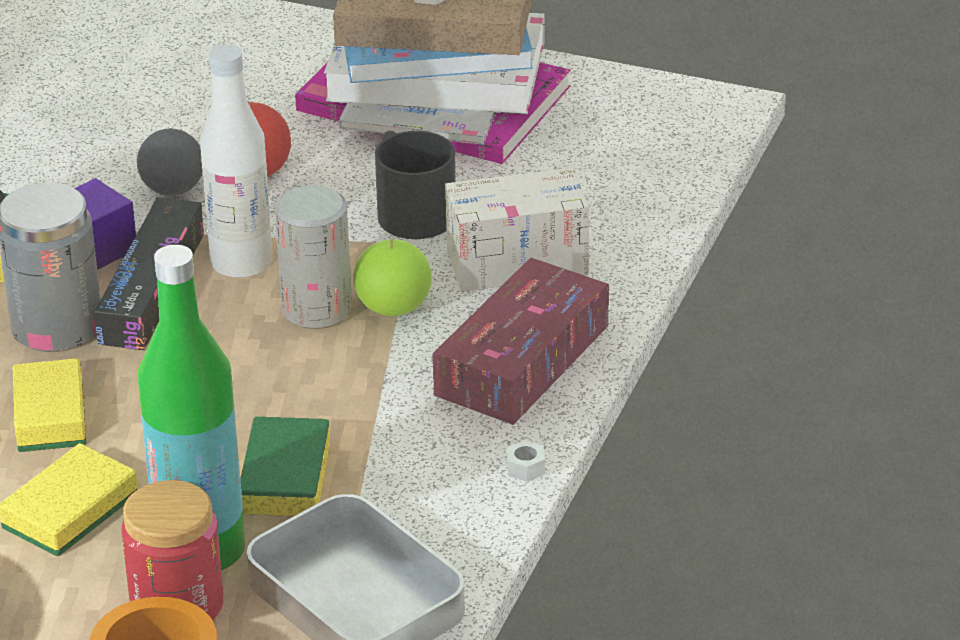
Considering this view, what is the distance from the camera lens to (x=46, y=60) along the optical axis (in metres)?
3.186

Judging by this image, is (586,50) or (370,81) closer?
(370,81)

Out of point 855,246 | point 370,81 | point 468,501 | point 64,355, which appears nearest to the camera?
point 468,501

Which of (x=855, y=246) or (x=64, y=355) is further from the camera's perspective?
(x=855, y=246)

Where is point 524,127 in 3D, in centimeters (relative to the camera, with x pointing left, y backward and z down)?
(-4.5, -304.6, -19.5)

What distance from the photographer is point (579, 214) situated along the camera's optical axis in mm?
2812

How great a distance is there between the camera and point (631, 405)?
3940mm

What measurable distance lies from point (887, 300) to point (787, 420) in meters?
0.305

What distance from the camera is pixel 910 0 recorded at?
15.625 feet

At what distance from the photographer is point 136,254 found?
2.828 m

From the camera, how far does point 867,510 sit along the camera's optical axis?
12.343ft

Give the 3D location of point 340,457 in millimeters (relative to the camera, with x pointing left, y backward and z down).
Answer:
(123, -2641, 121)

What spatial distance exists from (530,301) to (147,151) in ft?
1.464

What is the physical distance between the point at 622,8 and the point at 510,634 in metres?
1.467

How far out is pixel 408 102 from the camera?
304.4 cm

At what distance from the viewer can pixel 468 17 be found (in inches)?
118.24

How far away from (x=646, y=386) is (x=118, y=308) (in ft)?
4.384
